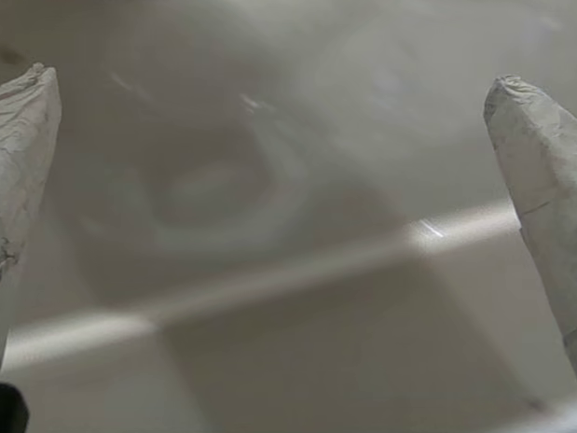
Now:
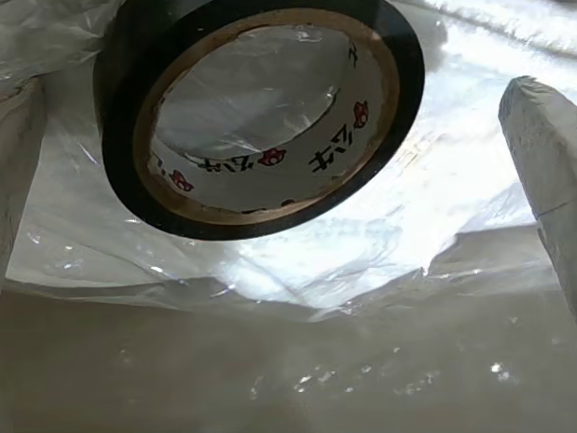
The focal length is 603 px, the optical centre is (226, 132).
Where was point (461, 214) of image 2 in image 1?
out of view
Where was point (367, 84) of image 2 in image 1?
out of view
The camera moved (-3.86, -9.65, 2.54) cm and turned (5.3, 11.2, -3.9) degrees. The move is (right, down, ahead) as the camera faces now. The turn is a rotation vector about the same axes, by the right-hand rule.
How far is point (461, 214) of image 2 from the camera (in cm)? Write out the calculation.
Match in image 1: out of view, so can't triangulate
Depth by eye ≈ 20.3 cm
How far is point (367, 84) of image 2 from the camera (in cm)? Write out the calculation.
Match in image 1: out of view, so can't triangulate
Depth by eye ≈ 14.6 cm
